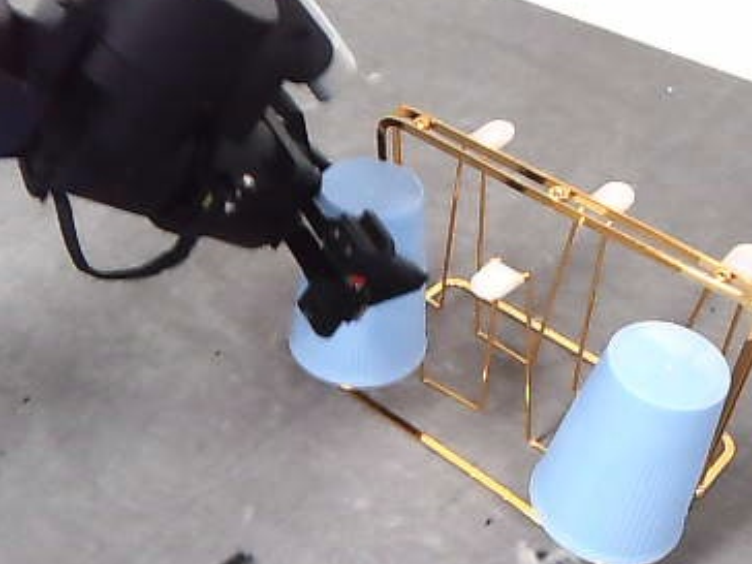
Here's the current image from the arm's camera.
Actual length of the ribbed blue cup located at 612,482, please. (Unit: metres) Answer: My estimate is 0.127 m.
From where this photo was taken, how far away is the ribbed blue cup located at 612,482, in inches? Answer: The camera is 17.2 in from the ribbed blue cup located at 612,482.
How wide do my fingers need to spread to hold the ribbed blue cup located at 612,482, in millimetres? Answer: Around 67 mm, I'd say.
